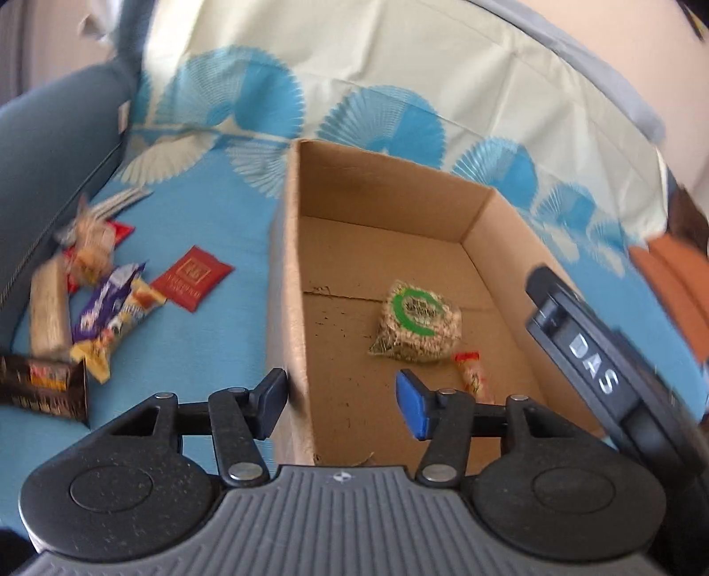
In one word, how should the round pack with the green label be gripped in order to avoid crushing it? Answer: Gently
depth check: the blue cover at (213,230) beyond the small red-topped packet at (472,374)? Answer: yes
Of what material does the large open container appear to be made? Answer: The large open container appears to be made of brown cardboard.
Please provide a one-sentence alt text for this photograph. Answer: A black gripper is positioned before an open brown box holding two packets, with assorted wrapped items lying on a blue fabric surface to the left.
